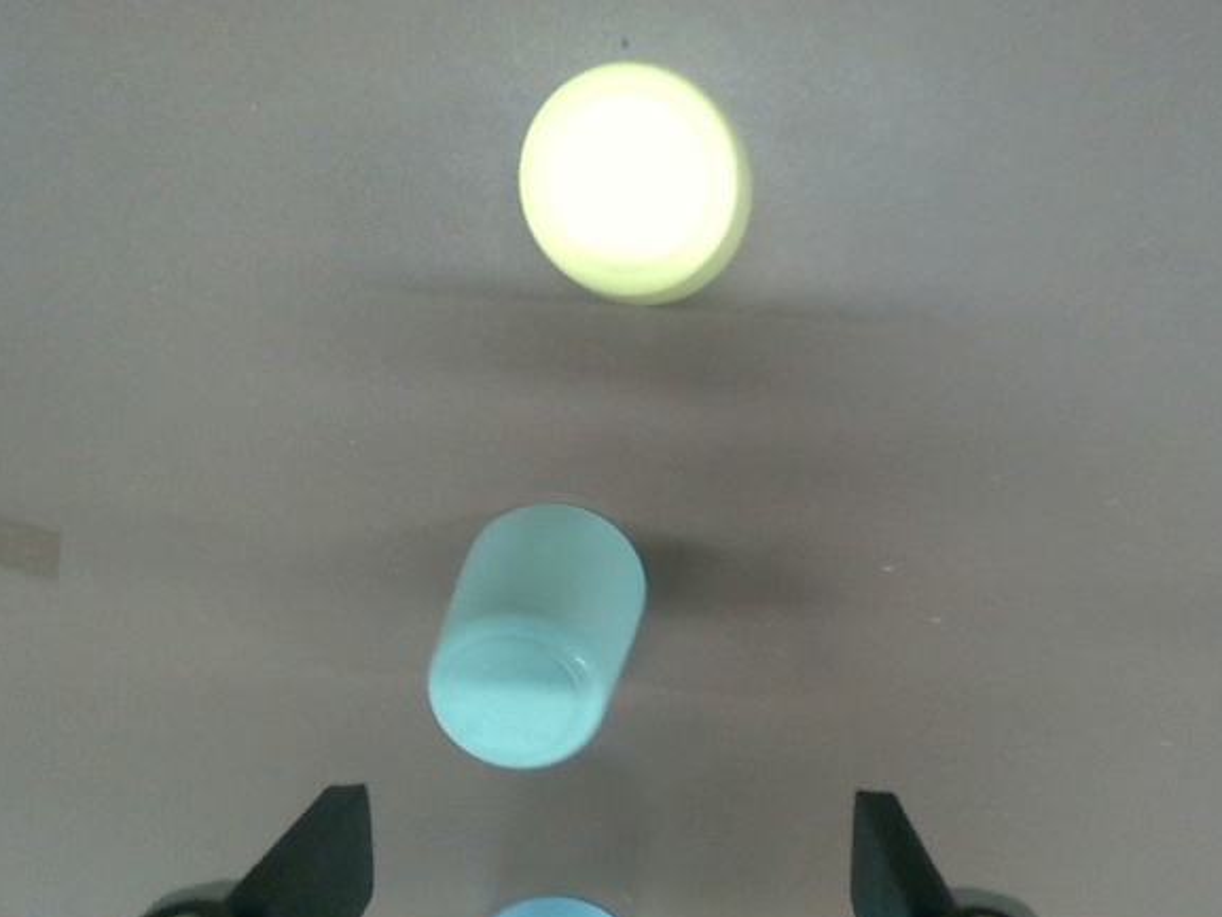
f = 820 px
Compared to 1.2 in, is the mint cup wider?
A) No
B) Yes

B) Yes

Could you estimate how far the mint cup is from the camera?
A) 10 in
B) 20 in

A) 10 in

